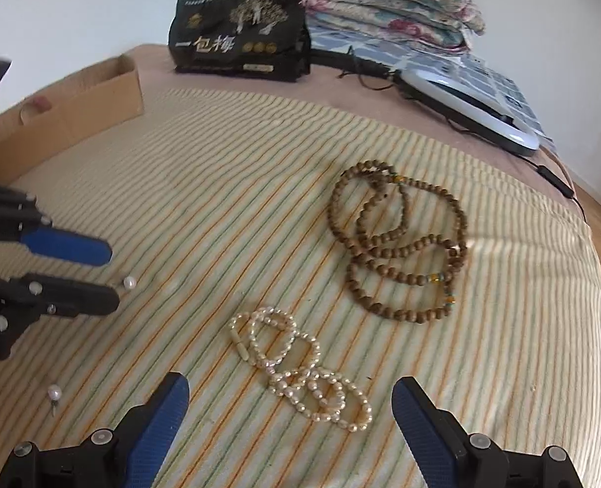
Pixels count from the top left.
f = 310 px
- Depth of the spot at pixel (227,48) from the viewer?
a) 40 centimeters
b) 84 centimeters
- a) 40 centimeters
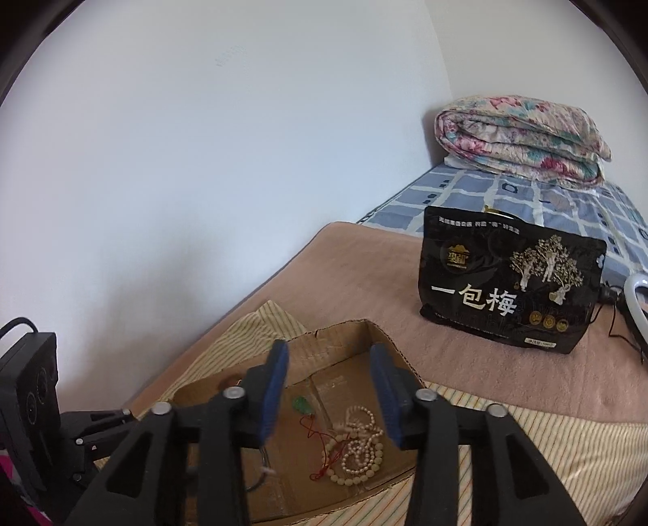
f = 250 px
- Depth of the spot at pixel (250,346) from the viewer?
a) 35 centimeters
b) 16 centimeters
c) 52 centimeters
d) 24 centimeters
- a) 35 centimeters
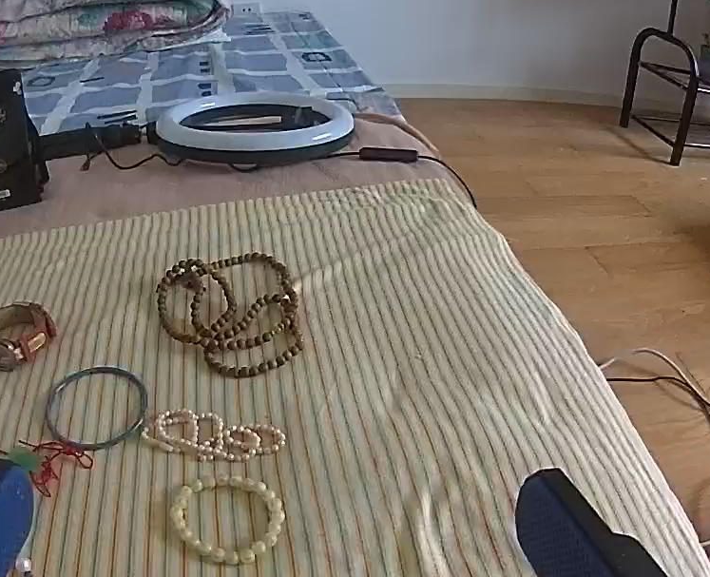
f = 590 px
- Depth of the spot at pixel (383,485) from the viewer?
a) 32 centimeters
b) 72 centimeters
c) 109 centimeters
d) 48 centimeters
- a) 32 centimeters
